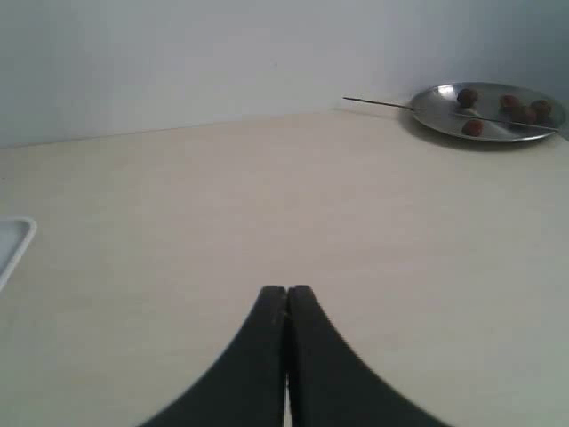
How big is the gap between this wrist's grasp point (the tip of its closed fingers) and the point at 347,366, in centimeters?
4.3

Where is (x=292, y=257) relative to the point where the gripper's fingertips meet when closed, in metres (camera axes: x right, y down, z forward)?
(0.007, 0.024, 0.288)

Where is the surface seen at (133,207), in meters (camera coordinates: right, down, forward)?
(-0.165, 0.013, 0.486)

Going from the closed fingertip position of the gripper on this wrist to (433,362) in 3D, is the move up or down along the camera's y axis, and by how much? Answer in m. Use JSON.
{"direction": "down", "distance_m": 0.083}

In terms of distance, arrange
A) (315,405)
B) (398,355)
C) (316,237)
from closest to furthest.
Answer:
(315,405) → (398,355) → (316,237)

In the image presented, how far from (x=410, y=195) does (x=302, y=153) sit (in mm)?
155

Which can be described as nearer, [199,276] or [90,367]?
[90,367]

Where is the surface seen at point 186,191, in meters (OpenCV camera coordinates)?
(-0.112, -0.005, 0.509)

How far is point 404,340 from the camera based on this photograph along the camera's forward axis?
1.075 ft

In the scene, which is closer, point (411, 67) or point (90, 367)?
point (90, 367)

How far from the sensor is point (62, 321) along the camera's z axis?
1.173 feet

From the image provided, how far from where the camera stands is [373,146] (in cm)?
57.8

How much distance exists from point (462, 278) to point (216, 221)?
0.796 feet

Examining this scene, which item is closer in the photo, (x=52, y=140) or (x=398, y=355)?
(x=398, y=355)

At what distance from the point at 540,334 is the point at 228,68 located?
47.5 centimetres

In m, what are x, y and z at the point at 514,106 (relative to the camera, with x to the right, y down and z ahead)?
(0.322, -0.125, 0.616)

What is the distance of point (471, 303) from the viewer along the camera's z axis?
13.91 inches

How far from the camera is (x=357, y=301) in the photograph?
0.36 meters

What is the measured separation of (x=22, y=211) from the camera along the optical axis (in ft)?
1.61

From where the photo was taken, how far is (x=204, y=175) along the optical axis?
21.14 inches

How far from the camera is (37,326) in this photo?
0.35m

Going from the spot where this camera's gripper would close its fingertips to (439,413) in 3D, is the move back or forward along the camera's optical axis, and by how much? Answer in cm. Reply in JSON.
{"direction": "forward", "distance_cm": 16.1}

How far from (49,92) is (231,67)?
0.24m

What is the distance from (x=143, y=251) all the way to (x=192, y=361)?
0.14 metres

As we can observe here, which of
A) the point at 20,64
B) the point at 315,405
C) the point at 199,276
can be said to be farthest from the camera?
the point at 20,64

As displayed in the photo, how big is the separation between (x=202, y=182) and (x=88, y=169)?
6.18 inches

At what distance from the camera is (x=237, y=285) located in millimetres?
382
